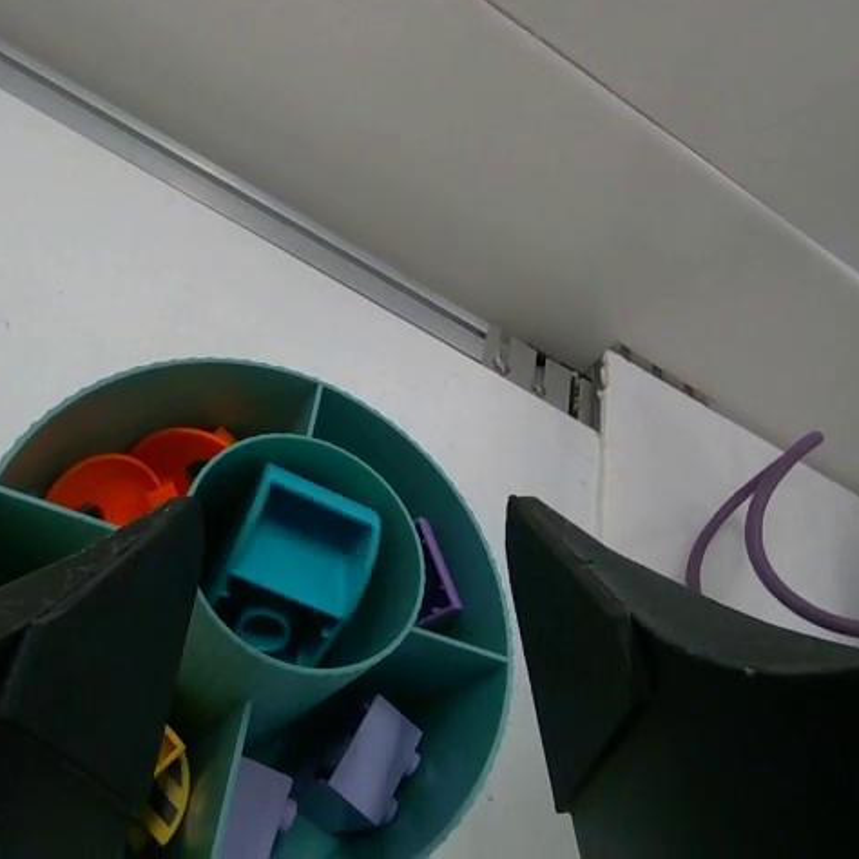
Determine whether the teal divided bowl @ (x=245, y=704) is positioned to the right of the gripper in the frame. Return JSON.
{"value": false}
